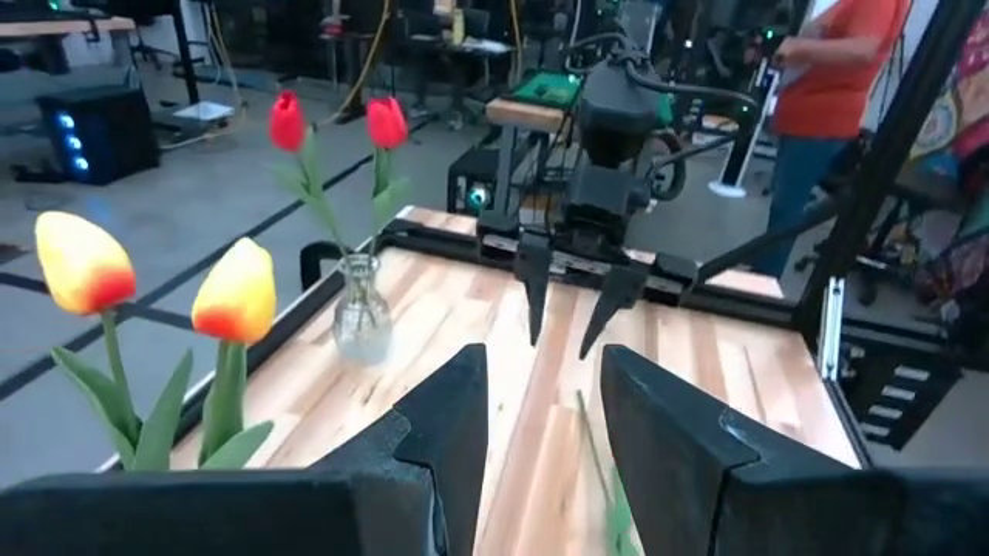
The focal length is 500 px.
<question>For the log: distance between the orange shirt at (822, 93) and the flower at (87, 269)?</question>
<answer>Approx. 232.3 cm.</answer>
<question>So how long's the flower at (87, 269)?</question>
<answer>Approx. 4.5 cm.</answer>
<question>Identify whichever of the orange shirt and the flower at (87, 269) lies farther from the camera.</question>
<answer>The orange shirt.</answer>
